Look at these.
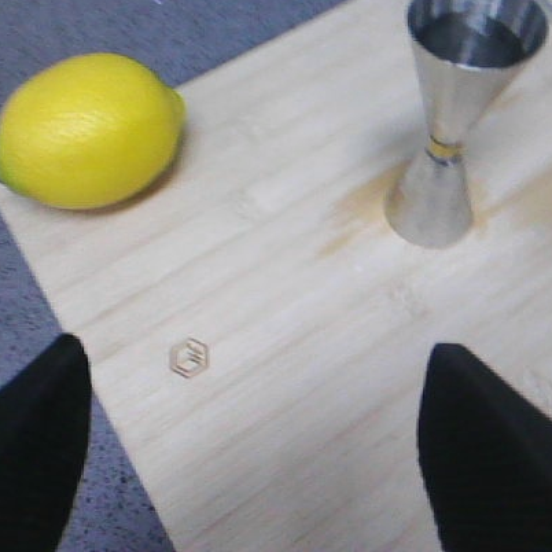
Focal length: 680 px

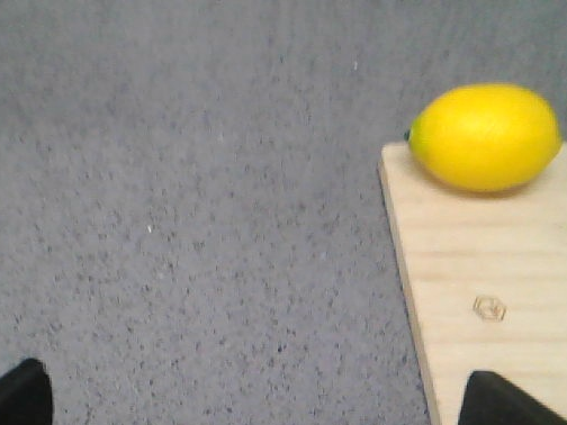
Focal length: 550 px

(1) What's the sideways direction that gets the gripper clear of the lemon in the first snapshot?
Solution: right
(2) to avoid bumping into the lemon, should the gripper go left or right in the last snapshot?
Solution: left
